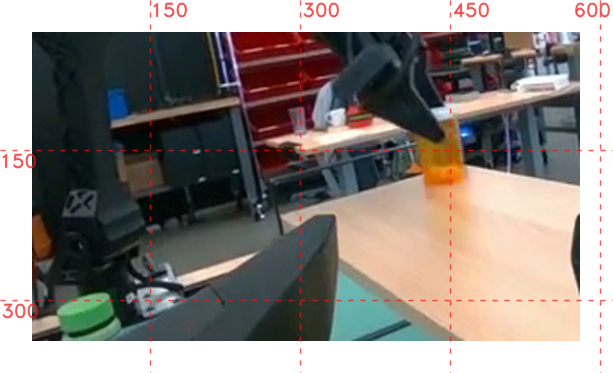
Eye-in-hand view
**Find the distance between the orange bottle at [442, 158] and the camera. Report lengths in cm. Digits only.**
51.9

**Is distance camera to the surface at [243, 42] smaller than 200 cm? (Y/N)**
N.

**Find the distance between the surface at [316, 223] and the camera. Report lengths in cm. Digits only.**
10.1

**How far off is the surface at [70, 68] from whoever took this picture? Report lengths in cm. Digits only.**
64.9

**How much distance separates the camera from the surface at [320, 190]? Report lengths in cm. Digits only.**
381.6

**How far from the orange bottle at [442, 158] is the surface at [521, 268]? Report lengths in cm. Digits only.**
22.7

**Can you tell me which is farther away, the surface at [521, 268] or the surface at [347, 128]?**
surface at [347, 128]

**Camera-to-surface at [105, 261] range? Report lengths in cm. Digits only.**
70.7

